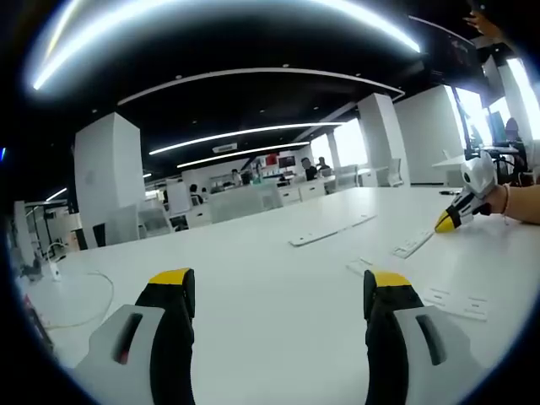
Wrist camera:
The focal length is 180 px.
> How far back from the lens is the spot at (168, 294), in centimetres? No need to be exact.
7 centimetres
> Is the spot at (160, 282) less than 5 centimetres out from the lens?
no
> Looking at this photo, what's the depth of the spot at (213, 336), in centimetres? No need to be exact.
19 centimetres
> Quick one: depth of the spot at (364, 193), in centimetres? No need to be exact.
102 centimetres
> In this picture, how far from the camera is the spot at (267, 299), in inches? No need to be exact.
11 inches
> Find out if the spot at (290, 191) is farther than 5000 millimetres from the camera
no
